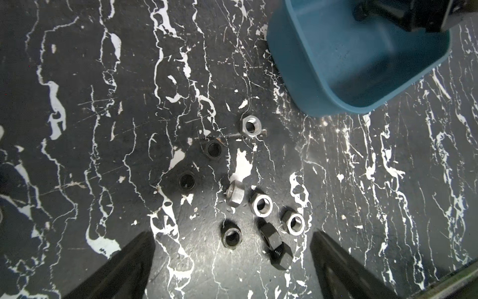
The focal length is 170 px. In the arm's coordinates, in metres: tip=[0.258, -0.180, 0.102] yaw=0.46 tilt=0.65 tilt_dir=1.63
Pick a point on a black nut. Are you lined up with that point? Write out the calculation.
Black nut: pixel (281, 256)
Going straight down, the gripper lands at: (210, 205)
Error right in the image ≈ 0.073 m
Error up in the image ≈ -0.049 m
Image right, in the arm's axes = (cos(yaw), sin(yaw)) = (cos(0.46), sin(0.46)) = (0.896, 0.444)
Image up, in the arm's axes = (-sin(yaw), cos(yaw)) = (-0.444, 0.896)
Move = error right * image right + error up * image up = 0.073 * (0.896, 0.444) + (-0.049) * (-0.444, 0.896) = (0.087, -0.011) m
Goal = tip + move = (0.258, -0.180) + (0.087, -0.011) = (0.345, -0.191) m
Distance to move = sqrt(0.087^2 + (-0.011)^2) = 0.088 m
Lined up (within 0.02 m)? 0.088 >= 0.02, so no
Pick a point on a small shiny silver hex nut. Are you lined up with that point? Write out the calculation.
Small shiny silver hex nut: pixel (251, 127)
Going straight down, the gripper lands at: (210, 205)
Error right in the image ≈ 0.049 m
Error up in the image ≈ 0.084 m
Image right, in the arm's axes = (cos(yaw), sin(yaw)) = (cos(0.46), sin(0.46)) = (0.896, 0.444)
Image up, in the arm's axes = (-sin(yaw), cos(yaw)) = (-0.444, 0.896)
Move = error right * image right + error up * image up = 0.049 * (0.896, 0.444) + 0.084 * (-0.444, 0.896) = (0.007, 0.097) m
Goal = tip + move = (0.258, -0.180) + (0.007, 0.097) = (0.265, -0.083) m
Distance to move = sqrt(0.007^2 + 0.097^2) = 0.097 m
Lined up (within 0.02 m)? 0.097 >= 0.02, so no
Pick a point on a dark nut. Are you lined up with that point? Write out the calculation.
Dark nut: pixel (272, 240)
Going straight down, the gripper lands at: (210, 205)
Error right in the image ≈ 0.063 m
Error up in the image ≈ -0.033 m
Image right, in the arm's axes = (cos(yaw), sin(yaw)) = (cos(0.46), sin(0.46)) = (0.896, 0.444)
Image up, in the arm's axes = (-sin(yaw), cos(yaw)) = (-0.444, 0.896)
Move = error right * image right + error up * image up = 0.063 * (0.896, 0.444) + (-0.033) * (-0.444, 0.896) = (0.071, -0.002) m
Goal = tip + move = (0.258, -0.180) + (0.071, -0.002) = (0.329, -0.182) m
Distance to move = sqrt(0.071^2 + (-0.002)^2) = 0.071 m
Lined up (within 0.02 m)? 0.071 >= 0.02, so no
